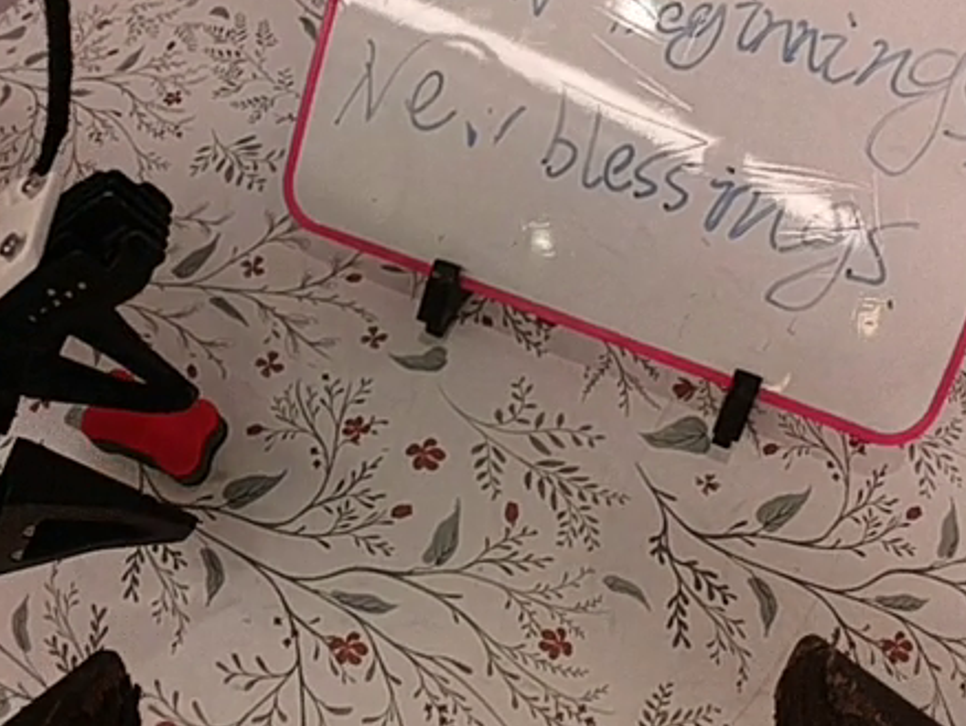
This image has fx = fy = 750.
Q: If the robot picked up the whiteboard at (x=687, y=60) and carried it over to the small black clip at (x=735, y=413), would it move up or down in the image?
A: down
Q: Image-space vertical direction of the whiteboard at (x=687, y=60) relative to the floral table cover at (x=479, y=601): up or down?
A: up
Q: Which is it in the photo: is the floral table cover at (x=479, y=601) to the left or to the right of the whiteboard at (x=687, y=60)?
A: left
Q: Tell me the move, in the camera's own directions (left/right, up/down, forward/back), that brings the red eraser at (x=181, y=442) to where the floral table cover at (x=479, y=601) is. In inches, please.
A: 5.4 in right; 2.5 in down; 0.9 in back
Q: For avoiding the small black clip at (x=735, y=413), which lateral direction is correct for the gripper?
A: left
